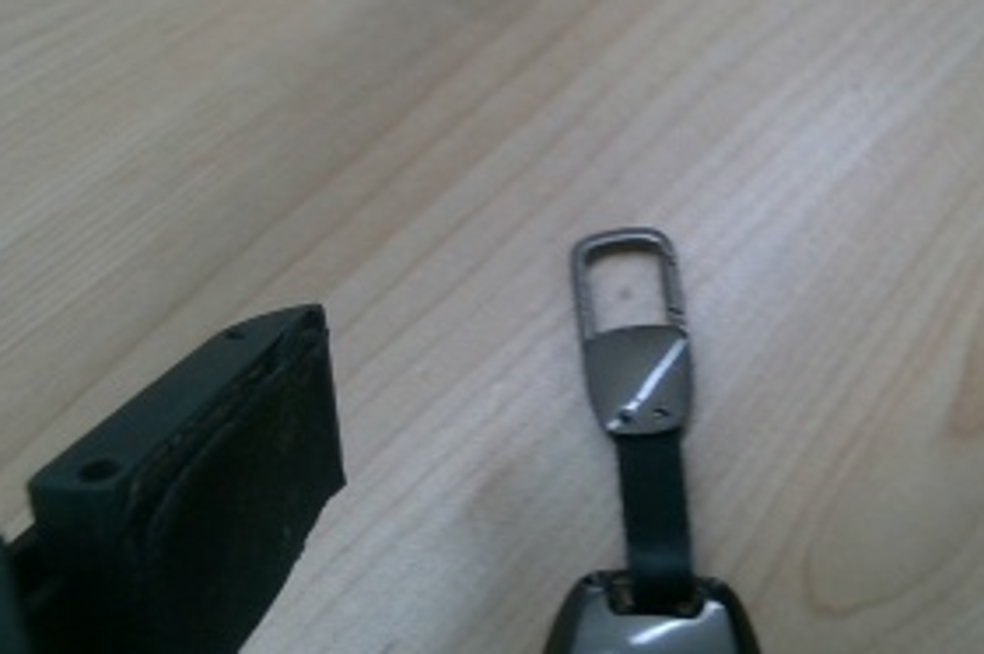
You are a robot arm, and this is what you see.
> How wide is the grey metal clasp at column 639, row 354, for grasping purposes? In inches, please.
0.8in.
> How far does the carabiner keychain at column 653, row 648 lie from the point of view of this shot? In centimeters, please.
11.8cm.
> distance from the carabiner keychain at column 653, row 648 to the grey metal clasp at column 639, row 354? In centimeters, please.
5.0cm.
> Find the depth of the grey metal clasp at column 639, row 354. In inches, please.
5.6in.
